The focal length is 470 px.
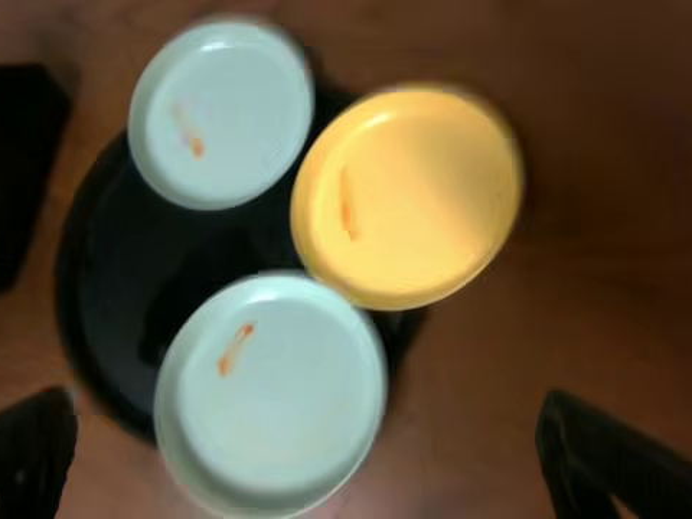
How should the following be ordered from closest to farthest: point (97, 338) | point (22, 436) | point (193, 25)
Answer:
point (22, 436) < point (97, 338) < point (193, 25)

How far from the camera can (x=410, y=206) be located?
1.340 feet

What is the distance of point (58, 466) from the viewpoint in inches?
3.17

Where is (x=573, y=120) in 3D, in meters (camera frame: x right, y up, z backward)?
(0.198, 0.122, -0.429)

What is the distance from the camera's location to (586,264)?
1.285 ft

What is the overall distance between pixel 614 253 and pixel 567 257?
35 mm

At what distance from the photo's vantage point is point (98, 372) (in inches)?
16.36

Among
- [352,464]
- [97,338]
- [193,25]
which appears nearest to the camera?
[352,464]

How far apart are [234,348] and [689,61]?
466 mm

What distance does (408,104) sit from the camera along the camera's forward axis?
40.6 cm

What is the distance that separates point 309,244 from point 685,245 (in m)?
0.296

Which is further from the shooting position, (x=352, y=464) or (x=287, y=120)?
(x=287, y=120)

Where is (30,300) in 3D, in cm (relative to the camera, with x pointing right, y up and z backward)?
(-32.5, -4.3, -45.1)

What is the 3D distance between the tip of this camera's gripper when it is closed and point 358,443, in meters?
0.291

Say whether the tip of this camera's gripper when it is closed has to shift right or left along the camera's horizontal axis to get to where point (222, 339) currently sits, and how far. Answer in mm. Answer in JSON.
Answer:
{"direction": "left", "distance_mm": 100}

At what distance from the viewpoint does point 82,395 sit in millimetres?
412

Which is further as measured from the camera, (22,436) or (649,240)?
(649,240)

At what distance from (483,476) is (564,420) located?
297mm

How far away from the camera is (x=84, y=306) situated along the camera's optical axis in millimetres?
437

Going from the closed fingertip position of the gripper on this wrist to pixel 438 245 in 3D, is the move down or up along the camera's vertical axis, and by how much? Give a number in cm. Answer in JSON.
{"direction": "up", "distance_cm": 4.6}

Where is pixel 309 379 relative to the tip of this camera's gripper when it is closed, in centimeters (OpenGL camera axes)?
(-2.2, -6.6, -29.4)

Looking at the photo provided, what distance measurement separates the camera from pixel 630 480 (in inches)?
3.10

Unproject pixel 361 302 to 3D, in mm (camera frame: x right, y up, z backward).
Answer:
(12, -35, -390)

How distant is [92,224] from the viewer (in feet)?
1.522

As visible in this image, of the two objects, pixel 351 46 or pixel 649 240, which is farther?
pixel 351 46

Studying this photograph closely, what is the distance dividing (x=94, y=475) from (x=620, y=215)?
0.497 meters

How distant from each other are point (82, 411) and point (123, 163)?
0.251 m
